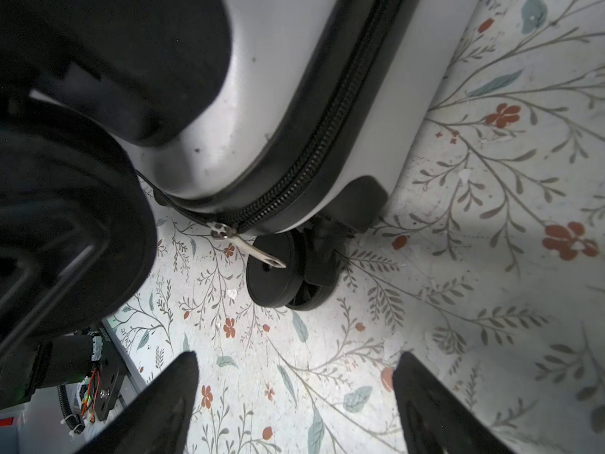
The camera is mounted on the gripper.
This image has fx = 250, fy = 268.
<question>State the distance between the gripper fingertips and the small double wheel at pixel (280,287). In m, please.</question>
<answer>roughly 0.072 m</answer>
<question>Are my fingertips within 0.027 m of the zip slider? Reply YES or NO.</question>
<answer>NO</answer>
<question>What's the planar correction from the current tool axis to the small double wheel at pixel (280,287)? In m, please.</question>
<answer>left: 0.009 m, down: 0.022 m</answer>
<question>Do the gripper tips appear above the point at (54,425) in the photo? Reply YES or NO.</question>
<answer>YES</answer>
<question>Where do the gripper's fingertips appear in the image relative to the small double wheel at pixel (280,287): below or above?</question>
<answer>below</answer>
